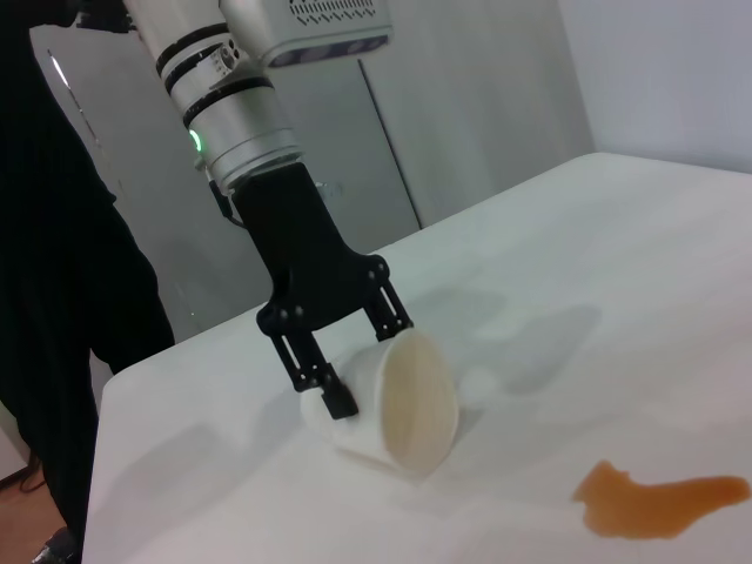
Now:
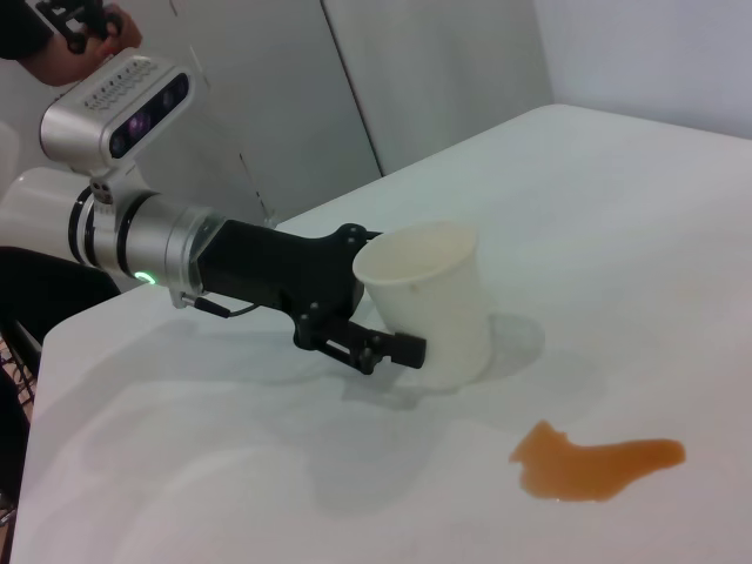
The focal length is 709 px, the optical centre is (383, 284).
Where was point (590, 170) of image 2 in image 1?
[635, 216]
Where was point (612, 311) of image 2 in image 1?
[667, 351]
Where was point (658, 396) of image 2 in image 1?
[720, 433]
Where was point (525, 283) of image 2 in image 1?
[577, 326]
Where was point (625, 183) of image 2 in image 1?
[672, 227]
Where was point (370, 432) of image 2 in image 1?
[429, 475]
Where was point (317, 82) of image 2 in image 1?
[358, 143]
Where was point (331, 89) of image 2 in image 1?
[371, 149]
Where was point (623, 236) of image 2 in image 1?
[673, 278]
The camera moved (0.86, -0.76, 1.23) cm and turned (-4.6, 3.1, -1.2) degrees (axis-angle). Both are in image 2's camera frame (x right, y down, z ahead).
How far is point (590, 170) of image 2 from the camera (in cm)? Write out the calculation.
In image 1: (635, 216)
Lens distortion: small
Without the rotation = (635, 216) rotated by (4.6, -3.1, 1.2) degrees = (597, 165)
Shift in x = 597 − 590 = 7 px, too small to triangulate
Depth ≈ 62.1 cm
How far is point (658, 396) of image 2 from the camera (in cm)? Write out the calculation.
In image 1: (720, 433)
Lens distortion: small
Without the rotation = (720, 433) rotated by (4.6, -3.1, 1.2) degrees = (667, 378)
Shift in y = 378 − 396 = -18 px
Pixels from centre = 378 − 284 = 94 px
Depth = (focal length × move down − pixels from centre × move ahead) ÷ shift = (709 × (-0.76) − 94 × 1.23) ÷ (-18) = (-538.84 − 115.62) ÷ (-18) = -654.46 ÷ (-18) = 36.4 cm
